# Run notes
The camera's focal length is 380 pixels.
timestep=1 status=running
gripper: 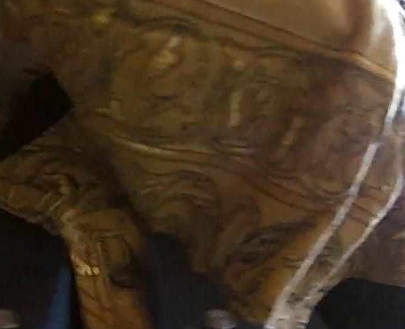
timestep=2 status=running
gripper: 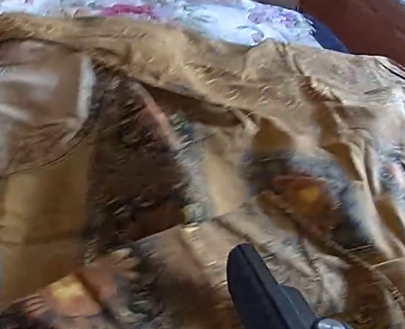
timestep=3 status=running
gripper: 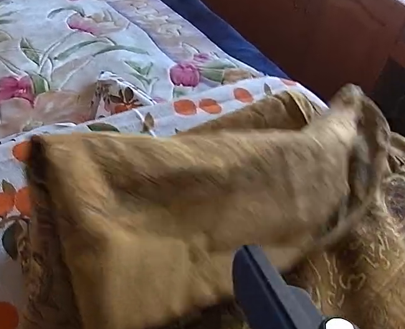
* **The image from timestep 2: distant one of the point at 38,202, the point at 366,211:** point at 366,211
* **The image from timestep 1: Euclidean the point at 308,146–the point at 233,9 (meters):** 0.03
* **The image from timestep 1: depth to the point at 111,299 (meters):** 0.10
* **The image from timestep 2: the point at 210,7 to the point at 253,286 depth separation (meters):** 1.22
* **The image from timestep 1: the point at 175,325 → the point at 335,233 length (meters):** 0.04
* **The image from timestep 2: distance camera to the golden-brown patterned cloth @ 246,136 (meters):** 0.31
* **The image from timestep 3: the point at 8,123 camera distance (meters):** 0.61
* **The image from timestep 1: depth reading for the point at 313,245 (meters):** 0.09
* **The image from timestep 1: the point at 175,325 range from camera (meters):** 0.08
